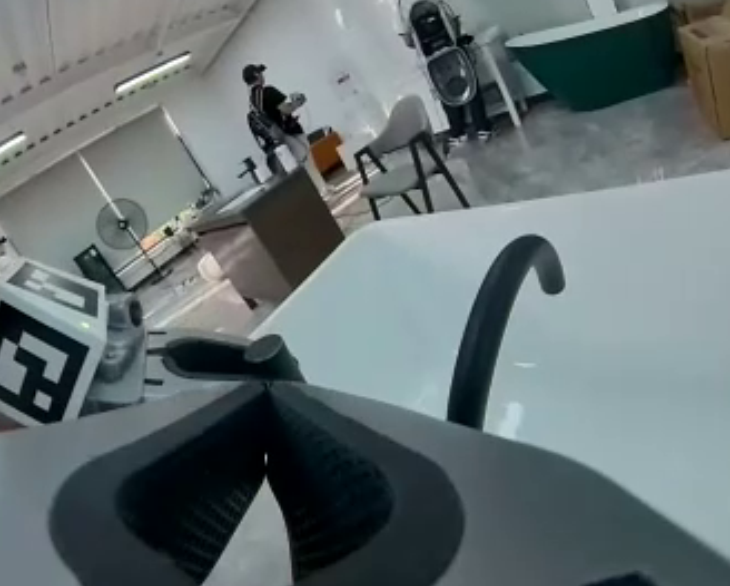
distance from camera to pixel x=123, y=137? Give it in feet. Tell me briefly. About 11.2 ft from the camera.
distance from camera to pixel x=25, y=223? Give it in feet. Tell me briefly. About 9.1 ft from the camera.
distance from camera to pixel x=121, y=99? Give it in feet. Tell me briefly. About 10.7 ft from the camera.
distance from camera to pixel x=65, y=90? Give it in feet. Tell me briefly. About 7.3 ft from the camera.
